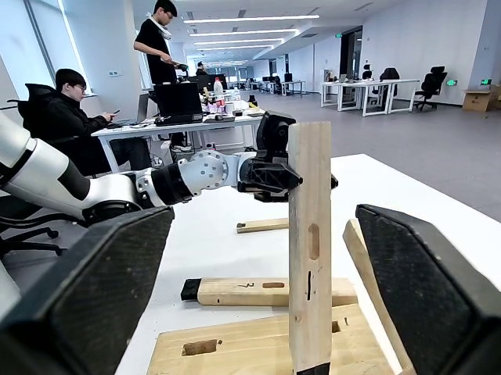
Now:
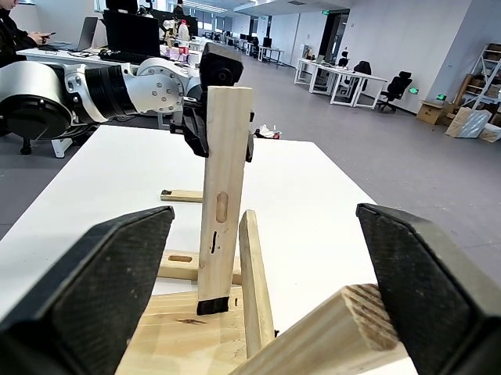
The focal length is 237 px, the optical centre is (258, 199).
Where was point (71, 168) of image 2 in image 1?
hidden
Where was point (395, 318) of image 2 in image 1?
on the gripper
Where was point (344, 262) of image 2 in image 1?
hidden
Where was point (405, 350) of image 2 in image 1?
on the gripper
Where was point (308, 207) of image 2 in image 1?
hidden
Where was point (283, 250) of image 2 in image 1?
hidden
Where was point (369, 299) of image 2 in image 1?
moved
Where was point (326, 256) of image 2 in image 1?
hidden
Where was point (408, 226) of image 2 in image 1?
on the gripper
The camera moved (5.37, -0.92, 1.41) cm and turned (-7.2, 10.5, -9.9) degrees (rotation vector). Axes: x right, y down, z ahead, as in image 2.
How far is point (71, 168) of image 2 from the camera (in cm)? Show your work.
Match in image 1: hidden, so can't triangulate
Estimated depth ≈ 50.7 cm
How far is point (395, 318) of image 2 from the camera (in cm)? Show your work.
Match in image 1: it moves with the camera, so can't triangulate
Estimated depth ≈ 7.0 cm
